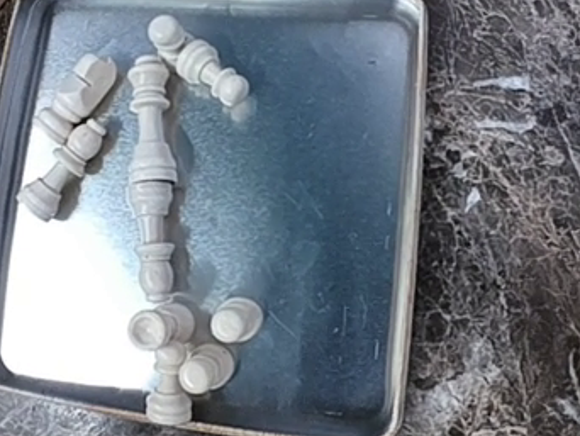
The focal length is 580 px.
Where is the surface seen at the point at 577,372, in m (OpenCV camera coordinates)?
(0.106, 0.059, 0.194)

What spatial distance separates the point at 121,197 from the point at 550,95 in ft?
0.56

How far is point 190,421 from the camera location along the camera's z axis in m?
0.20

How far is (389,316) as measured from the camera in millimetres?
202

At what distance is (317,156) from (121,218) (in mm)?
77

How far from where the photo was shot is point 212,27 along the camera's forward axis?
219mm

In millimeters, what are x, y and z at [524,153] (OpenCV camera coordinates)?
(88, -23, 205)

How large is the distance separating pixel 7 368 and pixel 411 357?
0.16 metres

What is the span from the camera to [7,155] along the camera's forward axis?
8.52 inches

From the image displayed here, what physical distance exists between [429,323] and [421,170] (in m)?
0.05

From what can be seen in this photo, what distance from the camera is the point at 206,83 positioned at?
0.22 m

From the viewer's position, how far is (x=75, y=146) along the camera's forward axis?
0.676ft

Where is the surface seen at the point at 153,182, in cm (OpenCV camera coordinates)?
(-4.7, -1.2, 19.8)

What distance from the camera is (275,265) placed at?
0.21 m

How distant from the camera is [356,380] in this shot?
0.661ft

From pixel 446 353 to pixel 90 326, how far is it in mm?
132

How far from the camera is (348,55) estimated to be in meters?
0.21

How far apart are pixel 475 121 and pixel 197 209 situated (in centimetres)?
10.8
